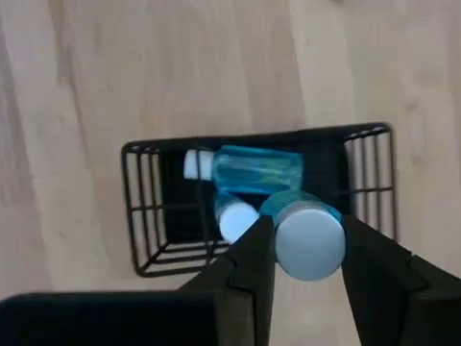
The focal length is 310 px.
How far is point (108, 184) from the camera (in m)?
0.260
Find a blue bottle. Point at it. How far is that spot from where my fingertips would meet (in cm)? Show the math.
Where the fingertips would meet: at (306, 227), depth ≈ 10.9 cm
Blue bottle: at (246, 169), depth ≈ 23.8 cm
Ahead = object depth − fingertip depth = 23.8 − 10.9 = 12.9 cm
Right of the fingertips ≈ -3.3 cm
Down from the fingertips ≈ -2.2 cm
Straight-line distance = √(ahead² + right² + down²) = √(12.9² + (-3.3)² + (-2.2)²) = 13.5 cm
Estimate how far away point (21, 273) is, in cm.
25.6
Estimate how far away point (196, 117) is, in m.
0.266
